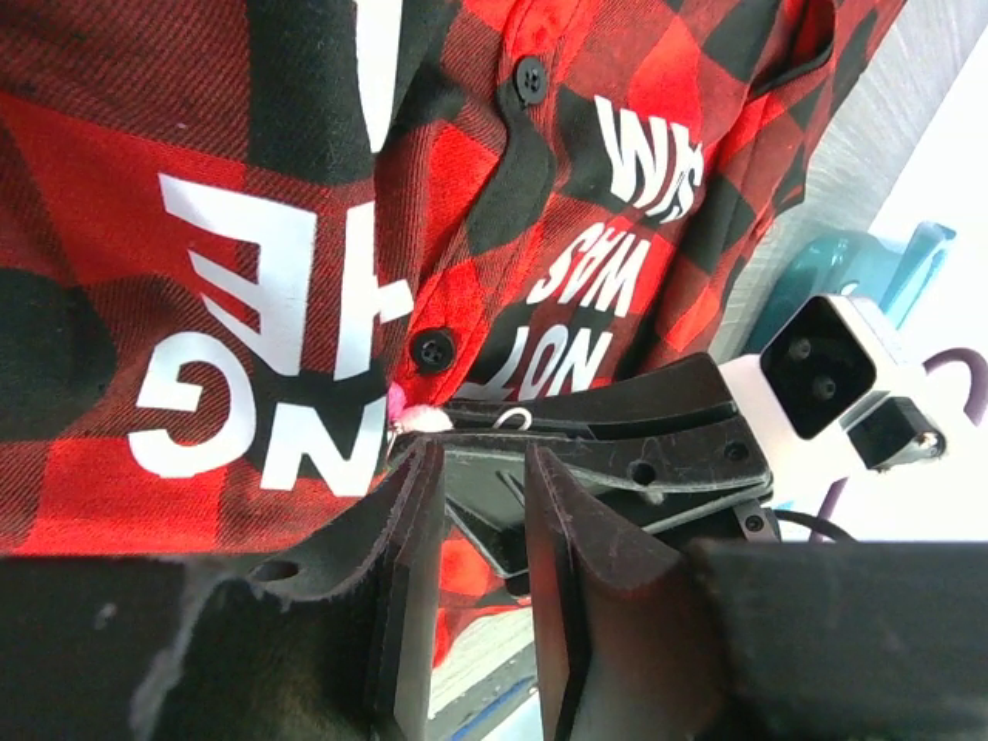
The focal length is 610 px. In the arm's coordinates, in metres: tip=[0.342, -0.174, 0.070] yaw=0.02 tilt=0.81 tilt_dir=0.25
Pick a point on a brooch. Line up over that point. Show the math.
Brooch: at (426, 419)
Where the gripper would land: (388, 380)
Offset right in the picture: about 0.005 m
Offset up in the picture: about -0.010 m
Picture right, in the arm's axes = (cos(yaw), sin(yaw)) = (cos(0.02), sin(0.02)) = (1.000, 0.020)
Picture up, in the arm's axes = (-sin(yaw), cos(yaw)) = (-0.020, 1.000)
Move = offset right * picture right + offset up * picture up = 0.005 * (1.000, 0.020) + (-0.010) * (-0.020, 1.000) = (0.005, -0.010) m
Goal = tip + move = (0.342, -0.174) + (0.005, -0.010) = (0.347, -0.184) m
Distance to move = sqrt(0.005^2 + (-0.010)^2) = 0.011 m
Lined up to begin with (within 0.02 m)? 0.011 < 0.02, so yes
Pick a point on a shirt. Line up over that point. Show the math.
Shirt: at (649, 93)
Where the gripper would land: (388, 380)
Offset right in the picture: about 0.135 m
Offset up in the picture: about 0.047 m
Picture right, in the arm's axes = (cos(yaw), sin(yaw)) = (cos(0.02), sin(0.02)) = (1.000, 0.020)
Picture up, in the arm's axes = (-sin(yaw), cos(yaw)) = (-0.020, 1.000)
Move = offset right * picture right + offset up * picture up = 0.135 * (1.000, 0.020) + 0.047 * (-0.020, 1.000) = (0.134, 0.050) m
Goal = tip + move = (0.342, -0.174) + (0.134, 0.050) = (0.476, -0.124) m
Distance to move = sqrt(0.134^2 + 0.050^2) = 0.143 m
Lined up to begin with (within 0.02 m)? 0.143 >= 0.02, so no
